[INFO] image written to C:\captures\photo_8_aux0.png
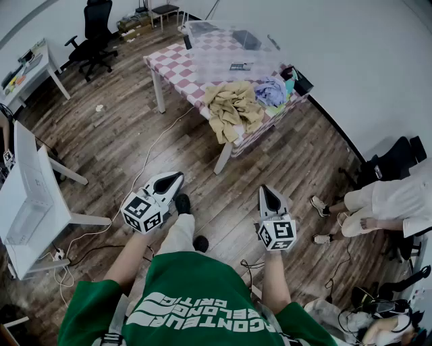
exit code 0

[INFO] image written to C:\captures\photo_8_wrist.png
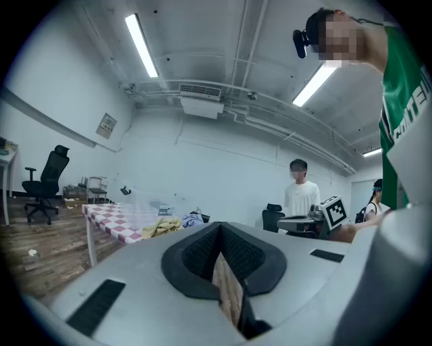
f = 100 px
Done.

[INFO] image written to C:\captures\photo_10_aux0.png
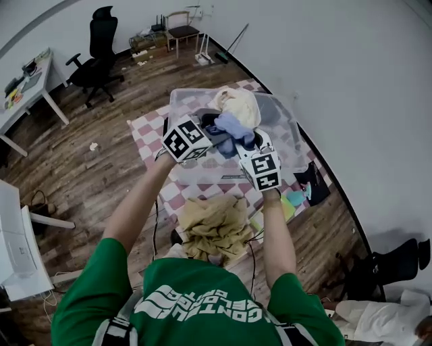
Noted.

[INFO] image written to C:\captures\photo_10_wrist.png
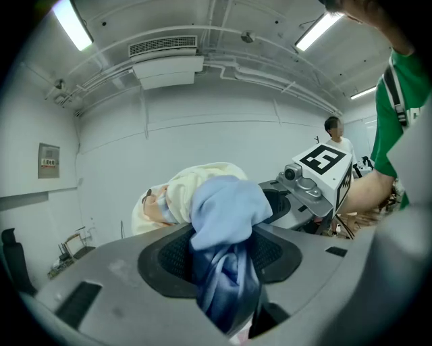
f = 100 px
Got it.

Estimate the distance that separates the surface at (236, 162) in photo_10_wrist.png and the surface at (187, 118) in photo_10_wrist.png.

~1.10 meters

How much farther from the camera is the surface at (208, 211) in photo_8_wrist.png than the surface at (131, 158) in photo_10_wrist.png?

0.85 meters

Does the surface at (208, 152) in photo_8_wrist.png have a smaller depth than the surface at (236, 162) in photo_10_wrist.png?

No

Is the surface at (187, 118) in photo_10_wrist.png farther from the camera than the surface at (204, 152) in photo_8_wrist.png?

No

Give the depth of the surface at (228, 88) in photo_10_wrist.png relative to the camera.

~1.68 meters

